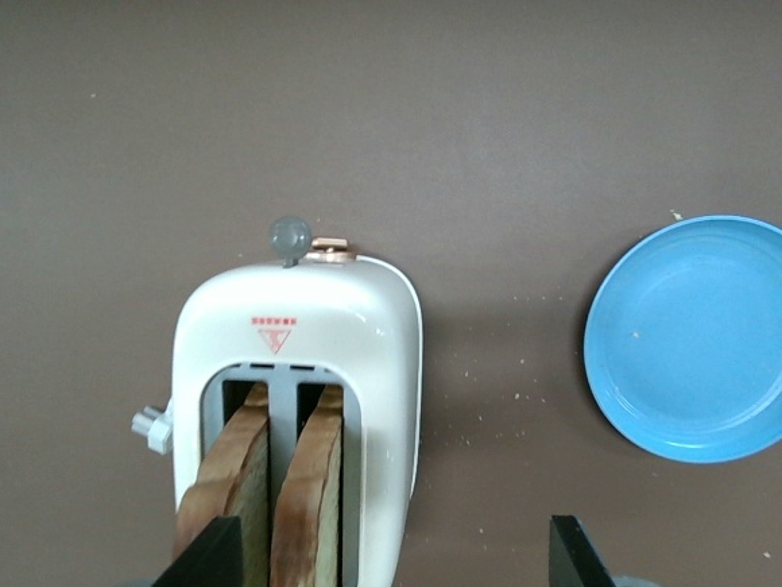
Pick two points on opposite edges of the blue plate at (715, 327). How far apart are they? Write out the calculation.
Physical span ≈ 19.8 cm
Edges: (712, 216), (712, 462)
Span in pixels = 462 - 216 = 246 px
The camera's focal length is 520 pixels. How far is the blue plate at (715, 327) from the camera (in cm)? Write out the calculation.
Distance = focal length · physical span / span in pixels = 520 · 19.8 / 246 = 41.9 cm
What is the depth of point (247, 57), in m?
0.407
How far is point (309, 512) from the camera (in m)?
0.221
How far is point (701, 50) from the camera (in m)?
0.398
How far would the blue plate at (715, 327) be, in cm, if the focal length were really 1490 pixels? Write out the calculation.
Distance = focal length · physical span / span in pixels = 1490 · 19.8 / 246 = 119.9 cm
